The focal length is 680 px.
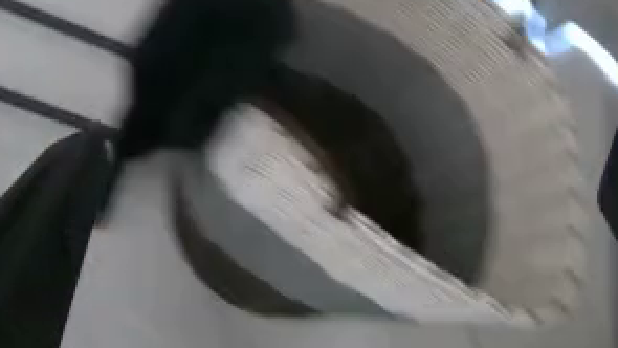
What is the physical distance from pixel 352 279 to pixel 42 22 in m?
0.661

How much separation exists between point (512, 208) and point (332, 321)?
14.52 inches

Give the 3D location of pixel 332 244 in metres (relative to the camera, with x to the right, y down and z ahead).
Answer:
(0.020, 0.067, 0.653)

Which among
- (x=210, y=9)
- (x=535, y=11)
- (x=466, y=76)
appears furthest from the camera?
(x=535, y=11)

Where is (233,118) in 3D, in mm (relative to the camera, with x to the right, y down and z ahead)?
(-68, -49, 594)

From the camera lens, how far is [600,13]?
1402 mm

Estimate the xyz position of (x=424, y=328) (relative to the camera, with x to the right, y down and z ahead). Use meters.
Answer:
(0.183, 0.248, 1.101)

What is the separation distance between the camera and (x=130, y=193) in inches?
39.10

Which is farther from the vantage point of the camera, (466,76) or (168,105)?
(466,76)

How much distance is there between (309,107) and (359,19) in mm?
194

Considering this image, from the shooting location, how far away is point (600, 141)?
4.680 feet

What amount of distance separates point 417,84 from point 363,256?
34.0 centimetres

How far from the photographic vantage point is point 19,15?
1.021m

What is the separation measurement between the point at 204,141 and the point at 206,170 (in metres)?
0.122

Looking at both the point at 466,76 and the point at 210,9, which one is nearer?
the point at 210,9

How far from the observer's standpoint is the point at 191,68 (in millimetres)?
575

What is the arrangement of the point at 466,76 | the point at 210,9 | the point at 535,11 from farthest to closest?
the point at 535,11 → the point at 466,76 → the point at 210,9

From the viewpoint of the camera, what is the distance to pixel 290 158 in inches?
23.29

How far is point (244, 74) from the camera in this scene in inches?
22.51

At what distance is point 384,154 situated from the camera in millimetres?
1005

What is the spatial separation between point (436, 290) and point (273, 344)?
434 millimetres

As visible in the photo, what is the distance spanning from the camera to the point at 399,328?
108.6 cm
